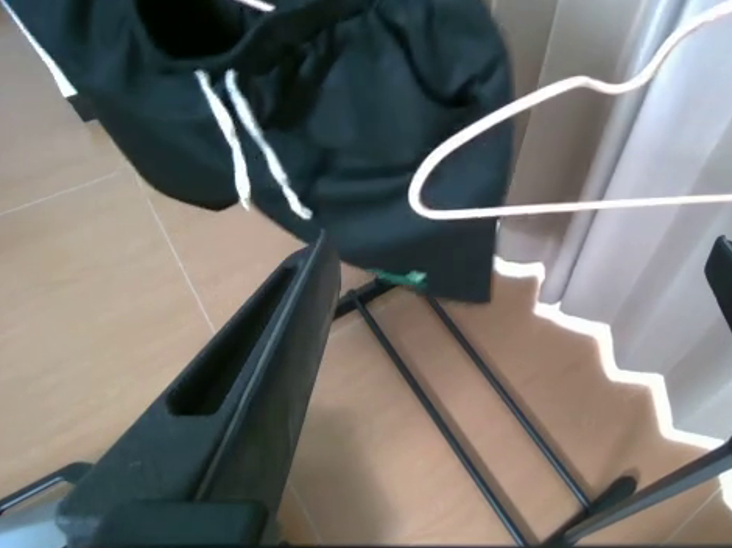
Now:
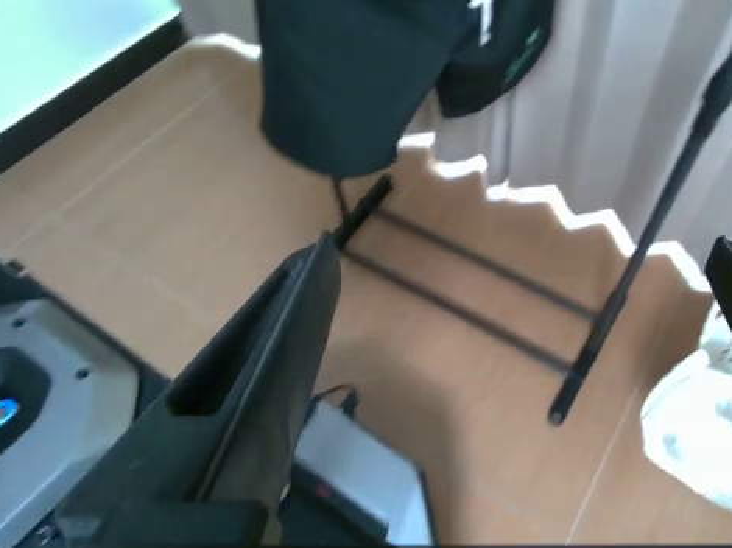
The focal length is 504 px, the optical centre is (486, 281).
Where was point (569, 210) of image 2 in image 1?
[614, 361]
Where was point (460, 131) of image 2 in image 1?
[529, 233]
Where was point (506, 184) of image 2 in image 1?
[558, 306]
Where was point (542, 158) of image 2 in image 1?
[604, 296]
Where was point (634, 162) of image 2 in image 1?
[697, 351]
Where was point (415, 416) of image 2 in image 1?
[347, 525]
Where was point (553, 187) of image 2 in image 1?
[606, 328]
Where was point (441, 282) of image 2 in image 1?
[444, 384]
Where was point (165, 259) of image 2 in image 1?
[200, 250]
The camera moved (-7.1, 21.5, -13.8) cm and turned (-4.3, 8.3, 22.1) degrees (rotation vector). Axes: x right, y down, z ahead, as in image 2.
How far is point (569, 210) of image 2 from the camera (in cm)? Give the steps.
Same point in image 1: (614, 361)
Lens distortion: small
Corrected for the turn = (614, 361) rotated by (4.3, -8.3, -22.1) degrees = (552, 283)
Disparity in y = 283 - 210 = 73 px
Pixels from centre = 283 - 281 = 2 px
Depth = (focal length · move down - pixels from centre · move ahead) / disparity = (504 · 21.5 - 2 · (-13.8)) / 73 = (10836 - (-27.6)) / 73 = 10863.6 / 73 = 148.8 cm
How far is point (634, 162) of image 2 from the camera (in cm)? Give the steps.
Same point in image 1: (697, 351)
Lens distortion: small
Corrected for the turn = (697, 351) rotated by (4.3, -8.3, -22.1) degrees = (620, 245)
Disparity in y = 245 - 162 = 83 px
Pixels from centre = 245 - 281 = -36 px
Depth = (focal length · move down - pixels from centre · move ahead) / disparity = (504 · 21.5 - (-36) · (-13.8)) / 83 = (10836 - 496.8) / 83 = 10339.2 / 83 = 124.6 cm
